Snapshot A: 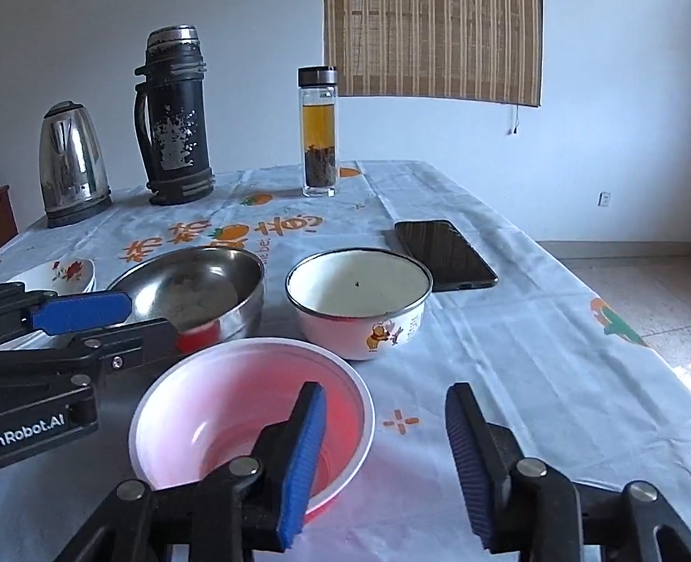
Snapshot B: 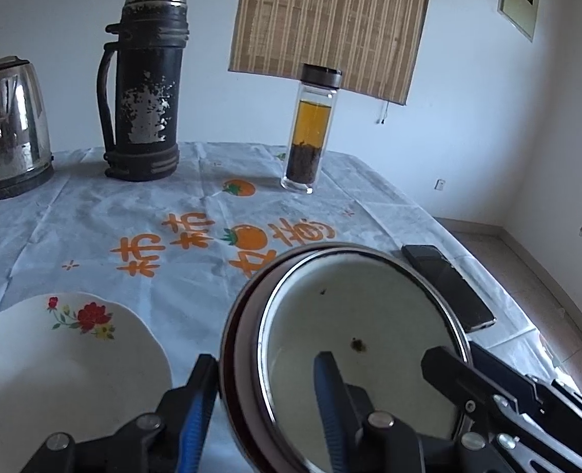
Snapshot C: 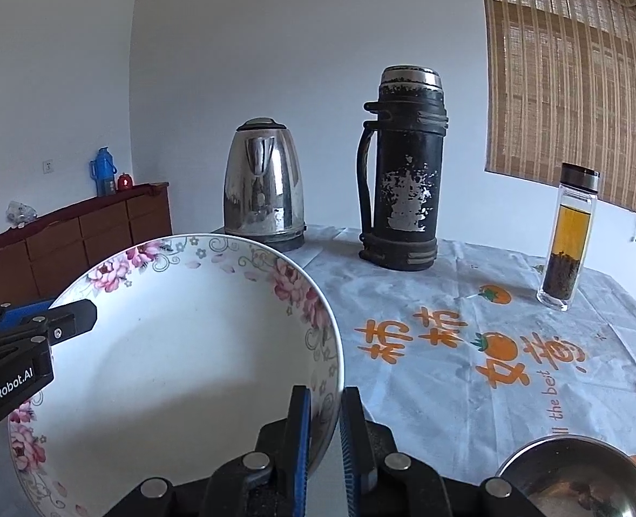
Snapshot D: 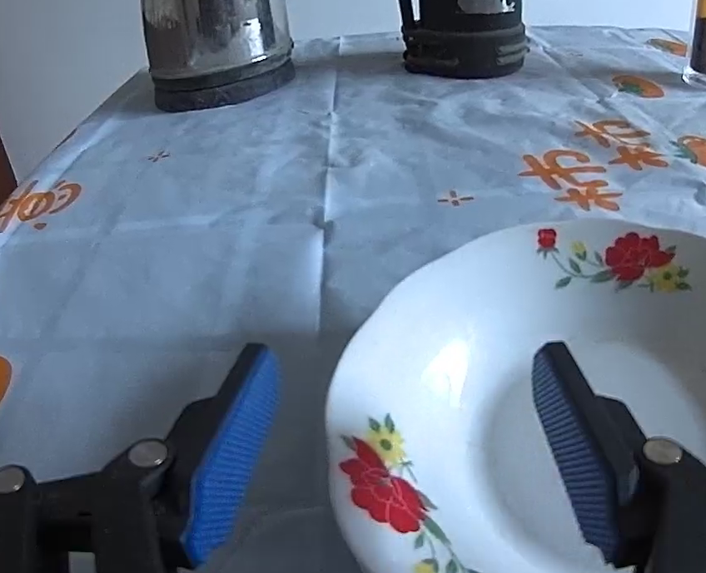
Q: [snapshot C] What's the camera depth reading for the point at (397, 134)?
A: That's 46.6cm.
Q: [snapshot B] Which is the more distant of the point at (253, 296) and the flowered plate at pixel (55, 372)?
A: The flowered plate at pixel (55, 372) is the more distant one.
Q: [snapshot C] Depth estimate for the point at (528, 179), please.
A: I'd say 149.1cm.
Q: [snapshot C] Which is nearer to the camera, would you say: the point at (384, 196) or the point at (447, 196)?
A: Pretty sure it's the point at (384, 196).
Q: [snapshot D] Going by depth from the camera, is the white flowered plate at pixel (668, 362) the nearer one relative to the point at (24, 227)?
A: yes
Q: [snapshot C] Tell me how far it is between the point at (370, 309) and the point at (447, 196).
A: ~148.6cm
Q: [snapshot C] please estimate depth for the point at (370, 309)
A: It's 39.8cm away.
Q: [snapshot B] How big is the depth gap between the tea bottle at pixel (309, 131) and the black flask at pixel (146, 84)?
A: 9.9cm farther.
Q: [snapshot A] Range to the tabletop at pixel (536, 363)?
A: Somewhere near 25.6cm.
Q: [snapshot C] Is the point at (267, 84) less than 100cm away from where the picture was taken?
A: no
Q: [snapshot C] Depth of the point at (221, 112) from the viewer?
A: About 197.1cm from the camera.
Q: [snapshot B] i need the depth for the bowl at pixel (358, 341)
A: The camera is 15.5cm from the bowl at pixel (358, 341).
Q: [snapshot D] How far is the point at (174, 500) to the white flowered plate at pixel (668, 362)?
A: Looks like 17.2cm.
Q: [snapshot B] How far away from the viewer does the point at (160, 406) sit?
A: Looks like 7.7cm.
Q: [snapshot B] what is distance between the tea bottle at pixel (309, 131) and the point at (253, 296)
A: The distance is about 42.9cm.
